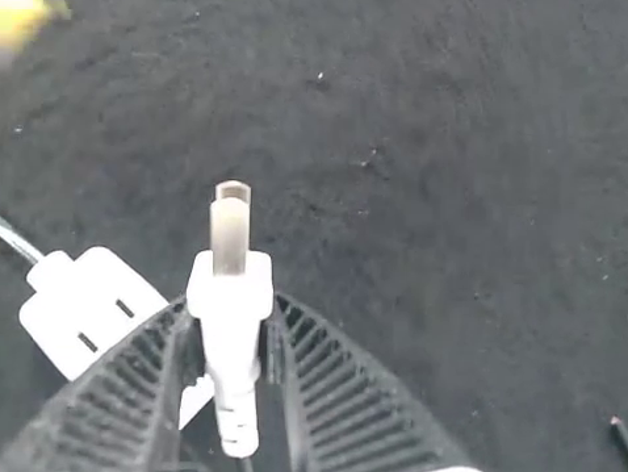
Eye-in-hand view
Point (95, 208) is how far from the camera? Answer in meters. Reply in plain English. The camera is separated from point (95, 208) by 0.171 m.
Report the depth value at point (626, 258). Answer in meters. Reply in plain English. Along the camera's viewing axis, point (626, 258) is 0.205 m out.
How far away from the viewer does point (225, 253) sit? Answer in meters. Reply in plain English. The picture puts point (225, 253) at a depth of 0.118 m.
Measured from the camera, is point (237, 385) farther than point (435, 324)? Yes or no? no
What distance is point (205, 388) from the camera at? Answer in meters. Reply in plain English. Point (205, 388) sits 0.164 m from the camera.
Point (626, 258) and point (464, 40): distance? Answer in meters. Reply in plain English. The distance from point (626, 258) to point (464, 40) is 0.092 m.
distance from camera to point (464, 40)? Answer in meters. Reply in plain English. Relative to the camera, point (464, 40) sits at a depth of 0.215 m.
